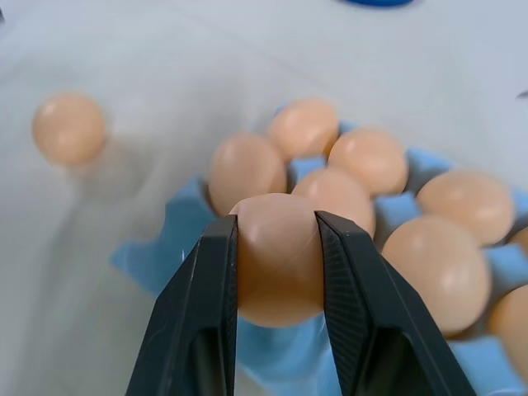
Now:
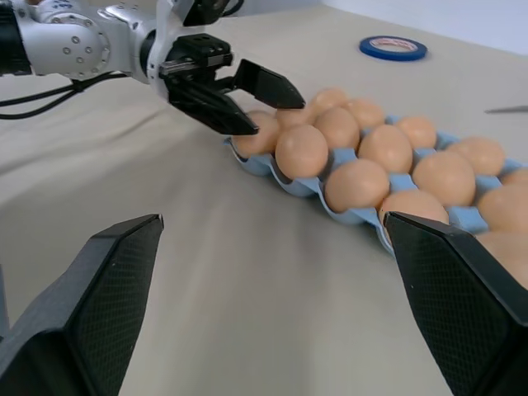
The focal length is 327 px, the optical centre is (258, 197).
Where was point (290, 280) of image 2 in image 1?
out of view
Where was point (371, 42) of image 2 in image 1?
out of view
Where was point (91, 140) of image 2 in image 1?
out of view
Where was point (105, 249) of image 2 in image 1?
on the gripper
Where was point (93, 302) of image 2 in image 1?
on the gripper
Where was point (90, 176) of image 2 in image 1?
out of view
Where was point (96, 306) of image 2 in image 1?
on the gripper
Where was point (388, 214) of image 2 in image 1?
on the gripper
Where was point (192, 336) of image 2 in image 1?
out of view
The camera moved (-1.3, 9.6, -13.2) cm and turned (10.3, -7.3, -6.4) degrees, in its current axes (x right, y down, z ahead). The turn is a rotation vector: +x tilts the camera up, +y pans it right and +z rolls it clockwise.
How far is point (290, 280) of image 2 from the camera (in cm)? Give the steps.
Same point in image 1: out of view, so can't triangulate
Depth by eye ≈ 21.6 cm
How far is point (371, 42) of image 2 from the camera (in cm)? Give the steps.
Same point in image 1: out of view, so can't triangulate
Depth by eye ≈ 63.7 cm
